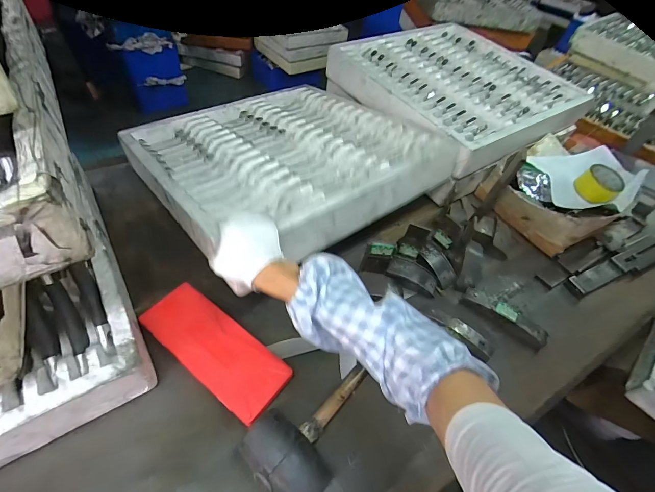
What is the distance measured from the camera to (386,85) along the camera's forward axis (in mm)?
856

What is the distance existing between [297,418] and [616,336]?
2.607ft

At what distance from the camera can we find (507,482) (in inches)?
8.81

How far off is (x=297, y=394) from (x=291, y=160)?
0.467m

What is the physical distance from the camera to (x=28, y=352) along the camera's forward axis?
0.466 meters

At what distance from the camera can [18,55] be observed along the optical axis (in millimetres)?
386

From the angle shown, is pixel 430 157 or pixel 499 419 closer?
pixel 499 419

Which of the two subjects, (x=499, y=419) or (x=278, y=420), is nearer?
(x=499, y=419)

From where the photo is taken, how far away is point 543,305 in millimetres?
691

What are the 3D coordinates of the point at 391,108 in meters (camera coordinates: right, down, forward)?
(0.163, -0.350, 0.855)

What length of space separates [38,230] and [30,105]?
153 millimetres

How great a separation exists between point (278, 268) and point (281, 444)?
0.220 meters

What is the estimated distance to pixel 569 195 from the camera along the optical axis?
2.865 feet

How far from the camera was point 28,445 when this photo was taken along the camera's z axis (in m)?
0.418

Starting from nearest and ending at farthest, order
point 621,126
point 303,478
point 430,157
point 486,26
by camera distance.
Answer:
1. point 303,478
2. point 430,157
3. point 621,126
4. point 486,26

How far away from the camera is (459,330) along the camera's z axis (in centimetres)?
60.1

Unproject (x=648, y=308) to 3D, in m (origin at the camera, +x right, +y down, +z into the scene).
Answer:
(0.688, 0.133, 0.721)

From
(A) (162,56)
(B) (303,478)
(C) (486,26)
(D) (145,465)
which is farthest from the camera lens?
(A) (162,56)

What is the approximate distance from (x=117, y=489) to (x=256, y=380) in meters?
0.215

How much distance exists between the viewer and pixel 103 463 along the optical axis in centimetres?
45.0

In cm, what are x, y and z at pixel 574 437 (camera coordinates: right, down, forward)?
(84.3, 65.4, 114.9)

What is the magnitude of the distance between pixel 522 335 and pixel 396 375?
38.7 cm

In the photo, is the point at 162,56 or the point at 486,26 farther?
the point at 162,56
